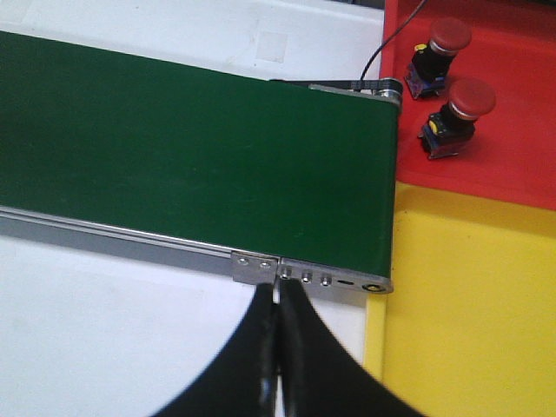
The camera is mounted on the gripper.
**Question:** How far must the arm move sideways so the gripper is aligned with the red button at pixel (450,34)?
Options: 15.2 centimeters left | 15.2 centimeters right
**Answer:** 15.2 centimeters right

**Question:** how far do the fingers have to go forward to get to the red tray at pixel (506,164)
Options: 30.9 centimeters | 18.2 centimeters
**Answer:** 30.9 centimeters

**Question:** How far away from the fingertips is the yellow tray at pixel (462,336)?
Options: 102.1 centimeters | 53.7 centimeters | 28.2 centimeters | 194.1 centimeters
**Answer:** 28.2 centimeters

**Question:** Tell me which way, left or right, the TCP should go for the red tray at pixel (506,164).
Options: right | left
**Answer:** right

